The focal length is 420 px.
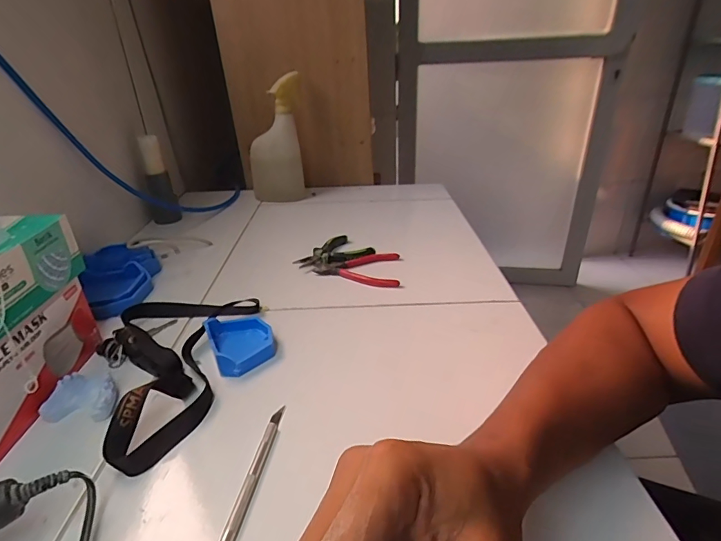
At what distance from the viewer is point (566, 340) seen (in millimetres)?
352

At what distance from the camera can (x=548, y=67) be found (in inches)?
63.92

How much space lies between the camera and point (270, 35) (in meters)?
0.780

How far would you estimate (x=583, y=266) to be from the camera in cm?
197.1

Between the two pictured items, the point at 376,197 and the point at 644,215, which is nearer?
the point at 376,197

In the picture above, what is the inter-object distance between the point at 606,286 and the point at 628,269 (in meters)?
0.144

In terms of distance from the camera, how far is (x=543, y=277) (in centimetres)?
189.9

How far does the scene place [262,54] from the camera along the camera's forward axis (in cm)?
80.3

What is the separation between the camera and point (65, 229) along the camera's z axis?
409mm

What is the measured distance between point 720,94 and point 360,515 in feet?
7.008

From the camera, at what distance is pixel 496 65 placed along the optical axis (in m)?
1.665

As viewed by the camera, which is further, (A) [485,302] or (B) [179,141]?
(B) [179,141]

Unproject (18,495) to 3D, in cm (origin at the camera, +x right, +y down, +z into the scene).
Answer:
(-21.3, 14.0, 26.3)

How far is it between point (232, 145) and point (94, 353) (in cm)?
58.5

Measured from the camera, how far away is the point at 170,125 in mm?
861

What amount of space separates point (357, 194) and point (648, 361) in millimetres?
680

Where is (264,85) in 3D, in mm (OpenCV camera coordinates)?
(-192, -369, 839)

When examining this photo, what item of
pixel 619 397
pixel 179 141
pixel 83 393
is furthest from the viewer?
pixel 179 141

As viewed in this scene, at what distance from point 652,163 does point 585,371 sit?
2.254 metres

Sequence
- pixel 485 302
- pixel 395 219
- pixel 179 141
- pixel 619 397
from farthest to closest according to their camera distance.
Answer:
pixel 179 141 > pixel 395 219 > pixel 485 302 > pixel 619 397

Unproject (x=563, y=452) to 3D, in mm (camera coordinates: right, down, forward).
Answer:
(132, 118, 275)

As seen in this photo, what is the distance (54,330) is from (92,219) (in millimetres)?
425

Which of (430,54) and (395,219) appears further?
(430,54)
